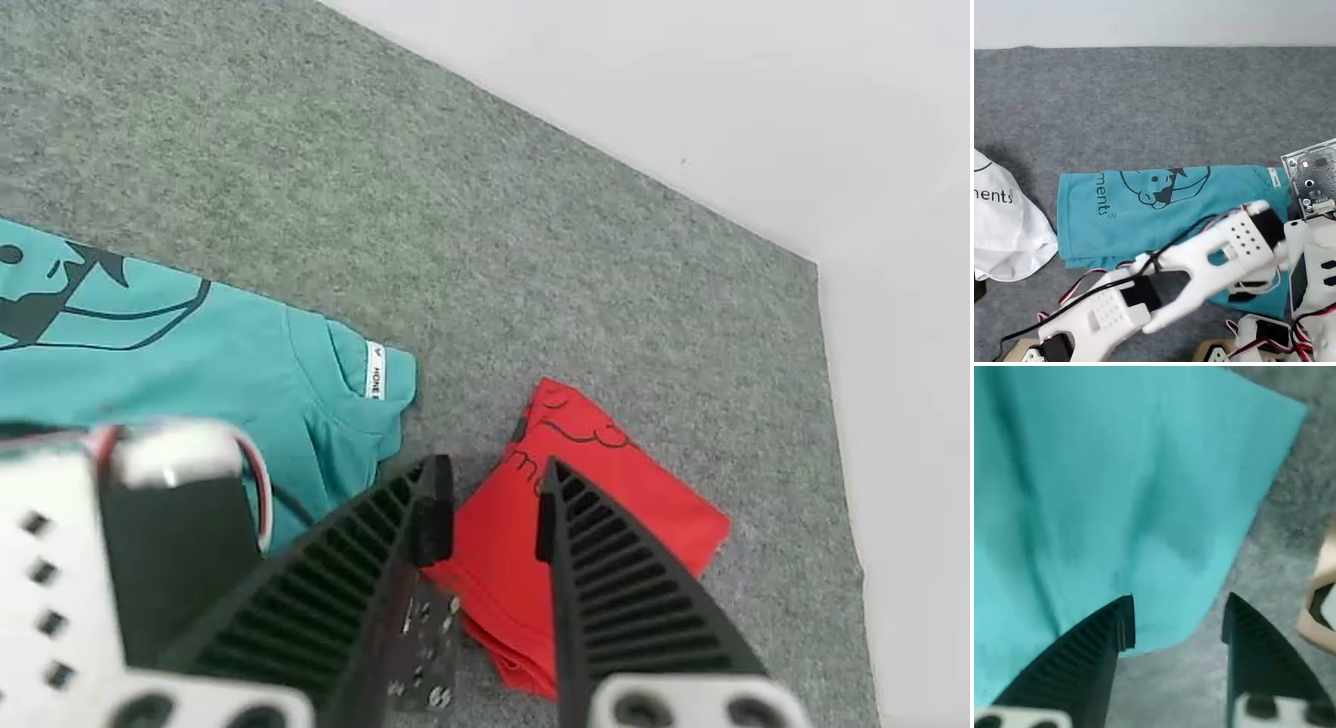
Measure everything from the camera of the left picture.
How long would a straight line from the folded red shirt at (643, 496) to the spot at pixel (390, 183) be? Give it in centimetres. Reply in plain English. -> About 26.2 cm, straight-line.
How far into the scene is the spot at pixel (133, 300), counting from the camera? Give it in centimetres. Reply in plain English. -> I'd estimate 33.3 cm.
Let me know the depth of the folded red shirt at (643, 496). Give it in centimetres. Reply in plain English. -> It's about 42.2 cm away.
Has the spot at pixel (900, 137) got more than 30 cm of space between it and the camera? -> yes
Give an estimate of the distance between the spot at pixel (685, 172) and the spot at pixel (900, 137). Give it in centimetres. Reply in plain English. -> approx 16.6 cm
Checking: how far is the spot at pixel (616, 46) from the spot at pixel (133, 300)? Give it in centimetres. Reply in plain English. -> My estimate is 37.9 cm.
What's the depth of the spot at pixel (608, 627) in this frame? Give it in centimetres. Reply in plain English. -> Its depth is about 8.9 cm.
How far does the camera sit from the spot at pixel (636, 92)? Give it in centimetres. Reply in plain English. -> 54.1 cm or so.
